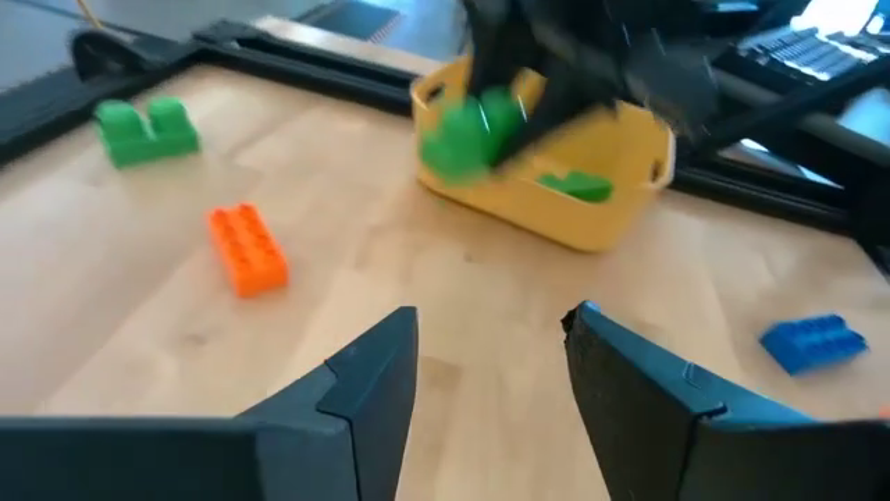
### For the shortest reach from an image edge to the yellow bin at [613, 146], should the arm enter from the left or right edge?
right

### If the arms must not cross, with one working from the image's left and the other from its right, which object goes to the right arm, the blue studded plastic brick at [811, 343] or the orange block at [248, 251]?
the blue studded plastic brick

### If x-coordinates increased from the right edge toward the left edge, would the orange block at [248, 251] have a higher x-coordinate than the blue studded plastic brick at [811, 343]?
yes

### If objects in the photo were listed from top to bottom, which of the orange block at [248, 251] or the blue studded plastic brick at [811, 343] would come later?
the blue studded plastic brick

